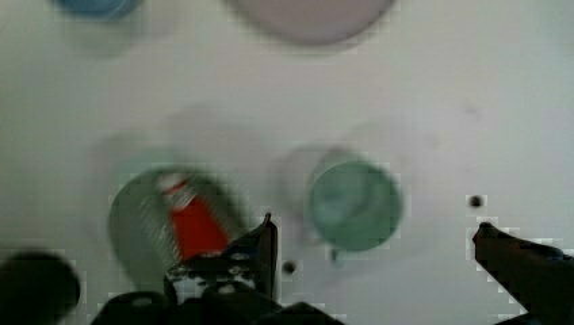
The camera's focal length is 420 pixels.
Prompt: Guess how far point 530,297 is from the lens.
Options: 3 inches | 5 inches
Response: 5 inches

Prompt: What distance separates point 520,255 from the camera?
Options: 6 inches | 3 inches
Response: 6 inches

